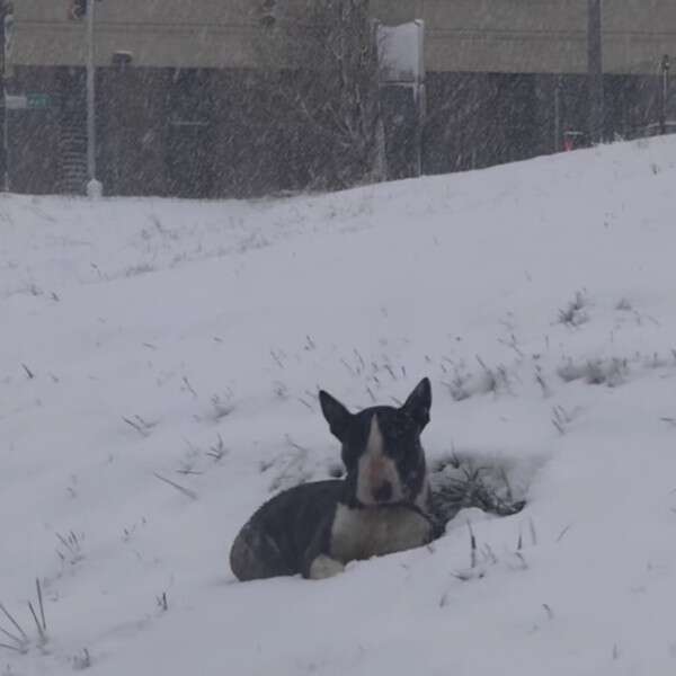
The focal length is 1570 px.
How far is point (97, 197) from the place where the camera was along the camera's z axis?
30.5 m

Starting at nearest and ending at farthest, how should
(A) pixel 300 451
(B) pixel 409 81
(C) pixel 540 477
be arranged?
1. (C) pixel 540 477
2. (A) pixel 300 451
3. (B) pixel 409 81

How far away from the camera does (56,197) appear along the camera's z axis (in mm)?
29562

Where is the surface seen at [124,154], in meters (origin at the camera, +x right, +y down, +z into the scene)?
(-5.46, -4.68, 40.28)

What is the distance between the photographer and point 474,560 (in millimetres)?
5270

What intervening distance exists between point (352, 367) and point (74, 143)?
110 feet

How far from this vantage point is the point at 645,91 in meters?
42.0

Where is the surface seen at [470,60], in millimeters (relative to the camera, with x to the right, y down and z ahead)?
(3468, -7274, 41250)

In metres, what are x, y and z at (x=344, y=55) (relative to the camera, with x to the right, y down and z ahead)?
(0.14, -6.32, 35.28)

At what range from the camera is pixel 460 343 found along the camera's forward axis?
26.5 feet

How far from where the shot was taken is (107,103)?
1588 inches

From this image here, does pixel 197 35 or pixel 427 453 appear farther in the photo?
pixel 197 35

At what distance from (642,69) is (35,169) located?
16.2 meters

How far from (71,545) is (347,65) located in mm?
29135

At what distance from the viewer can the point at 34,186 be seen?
133 ft

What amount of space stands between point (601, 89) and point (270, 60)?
775 cm

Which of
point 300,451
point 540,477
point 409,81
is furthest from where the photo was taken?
point 409,81

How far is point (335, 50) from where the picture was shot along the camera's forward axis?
1390 inches

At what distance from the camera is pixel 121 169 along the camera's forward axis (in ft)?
132

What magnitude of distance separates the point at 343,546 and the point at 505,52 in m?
37.0

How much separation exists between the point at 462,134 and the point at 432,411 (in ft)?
111

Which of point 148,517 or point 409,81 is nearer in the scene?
point 148,517

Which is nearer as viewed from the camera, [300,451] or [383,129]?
[300,451]
